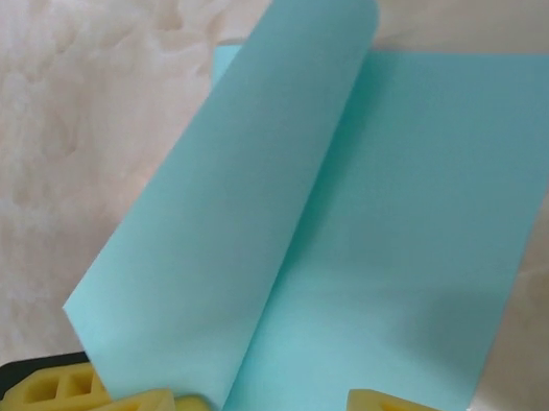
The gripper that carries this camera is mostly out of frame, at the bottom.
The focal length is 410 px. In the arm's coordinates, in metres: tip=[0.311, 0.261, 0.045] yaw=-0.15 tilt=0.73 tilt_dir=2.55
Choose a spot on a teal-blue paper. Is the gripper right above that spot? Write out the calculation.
Teal-blue paper: at (391, 290)
Spot straight below the gripper: (337, 358)
Gap right in the image ≈ 0.015 m
Gap up in the image ≈ 0.023 m
Image right, in the arm's axes = (cos(yaw), sin(yaw)) = (cos(-0.15), sin(-0.15)) = (0.989, -0.149)
Image up, in the arm's axes = (-sin(yaw), cos(yaw)) = (0.149, 0.989)
Move = gap right × image right + gap up × image up = 0.015 × (0.989, -0.149) + 0.023 × (0.149, 0.989) = (0.018, 0.021) m
New position = tip + move = (0.311, 0.261) + (0.018, 0.021) = (0.329, 0.282) m
Length of the move = √(0.018² + 0.021²) = 0.028 m
Lined up (within 0.02 m)? 0.028 ≥ 0.02, so no
